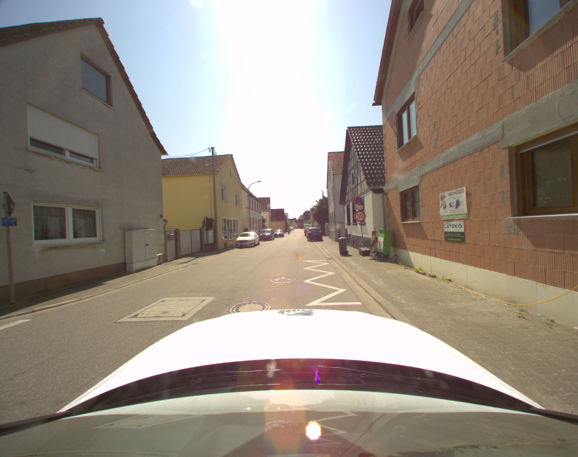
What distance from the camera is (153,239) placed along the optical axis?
10.4 m

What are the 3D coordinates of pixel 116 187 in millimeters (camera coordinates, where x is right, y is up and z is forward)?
(-7210, 1586, 8813)

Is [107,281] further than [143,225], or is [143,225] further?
[143,225]

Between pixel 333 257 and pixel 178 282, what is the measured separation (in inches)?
274

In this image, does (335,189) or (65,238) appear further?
(335,189)

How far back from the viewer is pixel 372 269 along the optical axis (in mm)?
7520

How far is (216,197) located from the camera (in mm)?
18870

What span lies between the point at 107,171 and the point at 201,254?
25.3 feet

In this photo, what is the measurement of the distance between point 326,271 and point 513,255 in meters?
4.66

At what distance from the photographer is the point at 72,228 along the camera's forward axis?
7186mm

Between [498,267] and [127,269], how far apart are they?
11.9m

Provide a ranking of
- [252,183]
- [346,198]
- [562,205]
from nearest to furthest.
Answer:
[562,205] → [346,198] → [252,183]

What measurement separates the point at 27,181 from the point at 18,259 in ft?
6.98

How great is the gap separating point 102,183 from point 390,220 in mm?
11645

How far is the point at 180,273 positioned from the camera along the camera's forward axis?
859cm

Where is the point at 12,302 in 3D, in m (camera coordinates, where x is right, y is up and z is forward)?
(-7.11, -1.88, 5.48)

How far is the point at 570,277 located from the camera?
2972 mm

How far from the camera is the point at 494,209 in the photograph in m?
4.14

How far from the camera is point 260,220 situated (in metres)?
39.2

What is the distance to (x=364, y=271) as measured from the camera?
7.21 meters

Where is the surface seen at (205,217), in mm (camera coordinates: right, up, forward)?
(-7661, 824, 18885)

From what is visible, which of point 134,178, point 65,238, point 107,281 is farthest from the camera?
point 134,178
